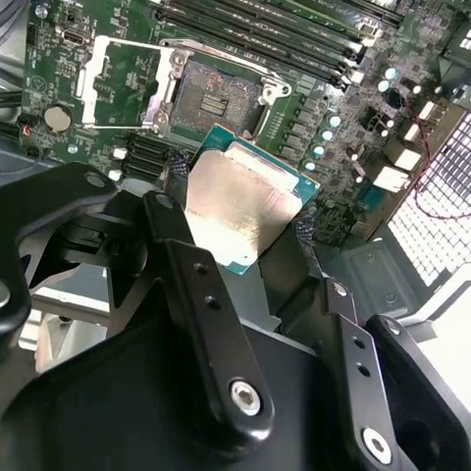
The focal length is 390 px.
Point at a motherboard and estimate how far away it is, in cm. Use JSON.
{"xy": [131, 78], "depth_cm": 29.1}
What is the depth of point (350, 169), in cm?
33.0
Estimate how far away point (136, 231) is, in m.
0.11
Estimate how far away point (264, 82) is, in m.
0.29
